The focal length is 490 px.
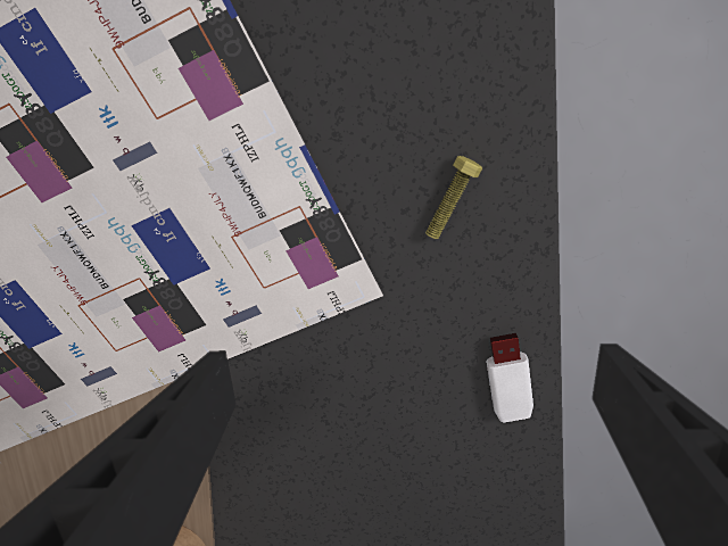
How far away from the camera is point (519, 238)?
20.1 centimetres

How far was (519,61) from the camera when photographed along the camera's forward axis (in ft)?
0.57

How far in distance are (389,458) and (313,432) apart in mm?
42

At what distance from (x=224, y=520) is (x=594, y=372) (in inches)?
39.83

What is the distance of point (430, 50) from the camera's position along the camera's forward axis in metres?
0.17

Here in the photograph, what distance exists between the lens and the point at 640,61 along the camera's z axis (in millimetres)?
816

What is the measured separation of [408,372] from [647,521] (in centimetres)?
143.2

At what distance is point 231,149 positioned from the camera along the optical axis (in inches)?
7.49

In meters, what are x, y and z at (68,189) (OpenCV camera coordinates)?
(-0.113, -0.032, 0.200)

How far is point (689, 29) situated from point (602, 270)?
0.45 m

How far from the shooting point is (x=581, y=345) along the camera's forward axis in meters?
1.06

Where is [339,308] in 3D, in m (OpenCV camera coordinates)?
(-0.010, 0.016, 0.217)

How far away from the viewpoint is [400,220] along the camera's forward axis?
0.20 metres

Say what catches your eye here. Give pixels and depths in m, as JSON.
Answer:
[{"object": "bolt", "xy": [453, 193], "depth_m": 0.188}, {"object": "USB stick", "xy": [510, 379], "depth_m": 0.221}]

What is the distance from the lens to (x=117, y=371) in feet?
0.77
